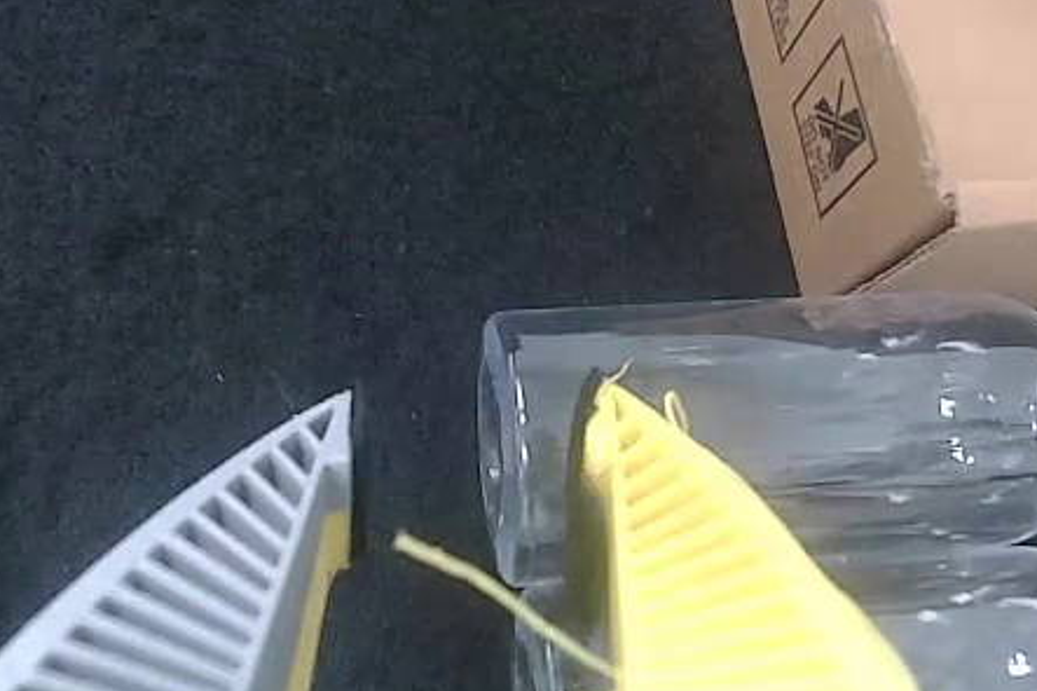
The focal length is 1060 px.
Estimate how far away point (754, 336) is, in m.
0.163
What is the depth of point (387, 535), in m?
0.187
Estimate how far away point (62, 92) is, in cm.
21.6
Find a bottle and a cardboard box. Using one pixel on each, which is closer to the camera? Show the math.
Bottle: at (897, 420), depth ≈ 16.0 cm
Cardboard box: at (998, 26), depth ≈ 23.7 cm
Comparison: 16.0 < 23.7
Closer to the camera: bottle
